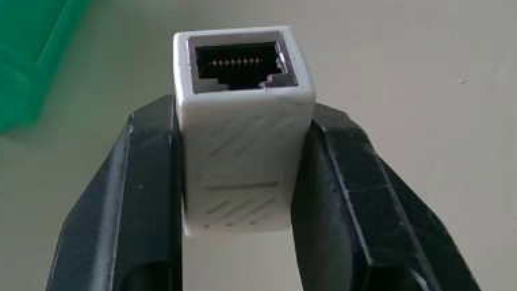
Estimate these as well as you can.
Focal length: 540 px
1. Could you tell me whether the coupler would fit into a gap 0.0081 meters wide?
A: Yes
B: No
B
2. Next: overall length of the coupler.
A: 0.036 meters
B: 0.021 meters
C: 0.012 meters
A
